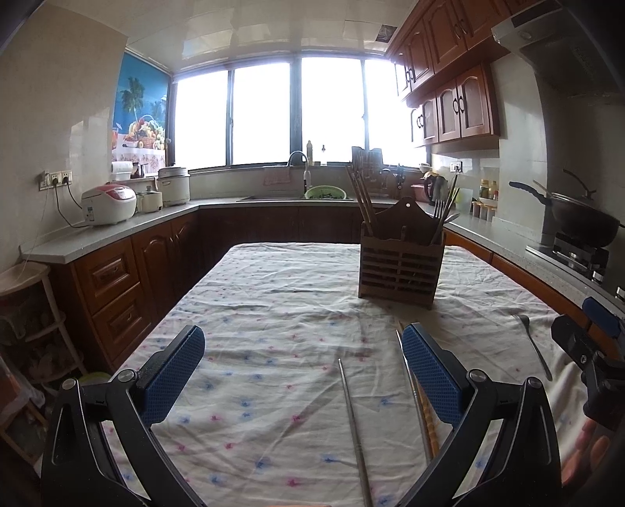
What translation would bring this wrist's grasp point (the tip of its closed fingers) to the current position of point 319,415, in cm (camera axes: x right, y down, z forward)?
(1.9, 12.1, 6.8)

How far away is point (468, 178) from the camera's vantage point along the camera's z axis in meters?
1.420

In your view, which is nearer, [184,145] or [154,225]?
[154,225]

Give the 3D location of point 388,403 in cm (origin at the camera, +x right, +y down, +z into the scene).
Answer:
(9.1, 15.4, 20.5)

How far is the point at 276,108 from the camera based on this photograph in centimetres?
202.2

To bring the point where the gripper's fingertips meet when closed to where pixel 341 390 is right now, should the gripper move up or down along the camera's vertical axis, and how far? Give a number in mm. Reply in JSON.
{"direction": "down", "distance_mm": 111}

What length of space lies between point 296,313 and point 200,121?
97.34 inches

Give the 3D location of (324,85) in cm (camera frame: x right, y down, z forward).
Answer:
(22.9, -166.2, 191.8)

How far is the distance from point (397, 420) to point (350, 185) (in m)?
1.988

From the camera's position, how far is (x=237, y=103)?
2.017m

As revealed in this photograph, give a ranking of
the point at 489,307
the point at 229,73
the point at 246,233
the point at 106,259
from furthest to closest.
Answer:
the point at 229,73
the point at 246,233
the point at 106,259
the point at 489,307

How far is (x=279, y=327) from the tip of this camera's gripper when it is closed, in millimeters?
230

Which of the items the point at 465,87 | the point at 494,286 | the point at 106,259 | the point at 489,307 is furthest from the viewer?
the point at 465,87

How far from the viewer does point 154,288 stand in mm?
1103

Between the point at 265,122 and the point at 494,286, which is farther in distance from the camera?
the point at 265,122

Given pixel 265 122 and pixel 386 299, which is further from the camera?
pixel 265 122

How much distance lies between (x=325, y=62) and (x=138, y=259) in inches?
93.13

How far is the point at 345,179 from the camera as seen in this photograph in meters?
1.975

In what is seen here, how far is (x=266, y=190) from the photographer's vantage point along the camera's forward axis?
2.058m

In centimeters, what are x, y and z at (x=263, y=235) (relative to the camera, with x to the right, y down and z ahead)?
(-25.0, -14.0, 161.5)

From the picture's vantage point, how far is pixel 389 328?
33.6cm

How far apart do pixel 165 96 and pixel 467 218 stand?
284.3 centimetres

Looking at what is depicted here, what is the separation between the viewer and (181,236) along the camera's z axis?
4.523 ft

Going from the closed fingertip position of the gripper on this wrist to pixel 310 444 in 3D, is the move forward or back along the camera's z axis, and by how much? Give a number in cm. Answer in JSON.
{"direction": "forward", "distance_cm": 3.6}

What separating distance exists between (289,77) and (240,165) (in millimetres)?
1038

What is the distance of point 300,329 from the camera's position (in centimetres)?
34.0

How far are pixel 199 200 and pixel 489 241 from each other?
7.043ft
